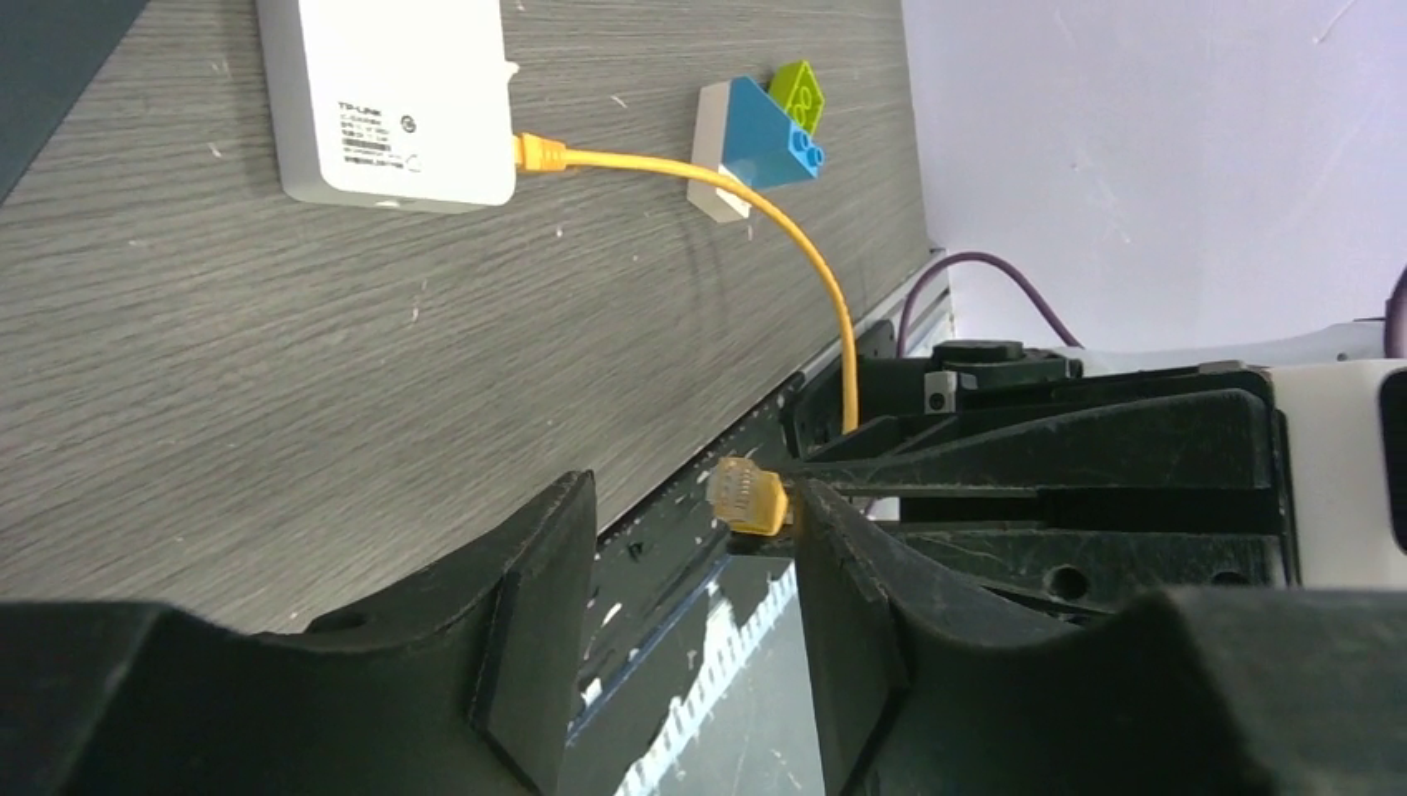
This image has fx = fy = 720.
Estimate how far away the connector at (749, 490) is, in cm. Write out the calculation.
Real span ~ 1.6 cm
Endpoints: (741, 533), (755, 464)
Span in pixels = sqrt((755 - 741)**2 + (533 - 464)**2) = 70 px
Depth = focal length * real span / span in pixels = 720 * 1.6 / 70 = 16.5 cm
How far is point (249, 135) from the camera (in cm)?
19.5
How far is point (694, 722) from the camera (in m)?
0.372
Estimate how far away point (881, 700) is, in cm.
7.5
